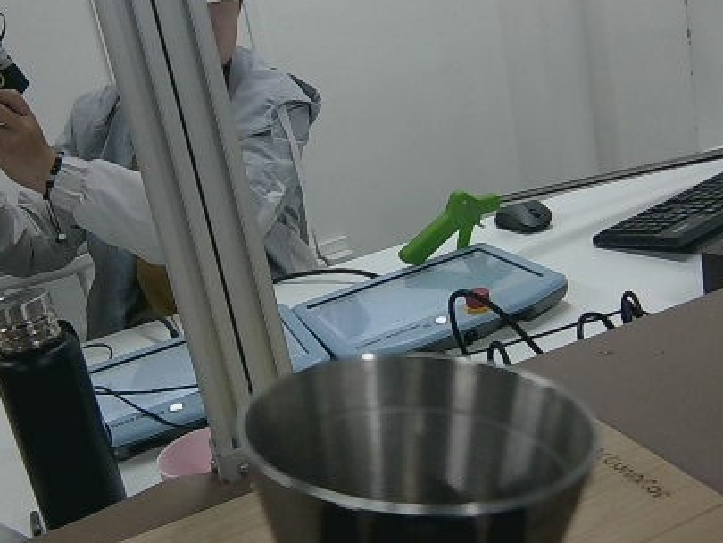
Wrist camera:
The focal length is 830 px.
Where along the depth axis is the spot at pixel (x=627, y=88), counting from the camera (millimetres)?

2386 millimetres

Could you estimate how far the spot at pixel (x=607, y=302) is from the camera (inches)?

38.5 inches

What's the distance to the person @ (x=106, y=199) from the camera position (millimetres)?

1118 millimetres

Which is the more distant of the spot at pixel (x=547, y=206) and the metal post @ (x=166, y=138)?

the spot at pixel (x=547, y=206)

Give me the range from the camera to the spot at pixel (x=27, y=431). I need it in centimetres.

66.3 centimetres

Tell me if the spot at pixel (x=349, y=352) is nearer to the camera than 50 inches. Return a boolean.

true

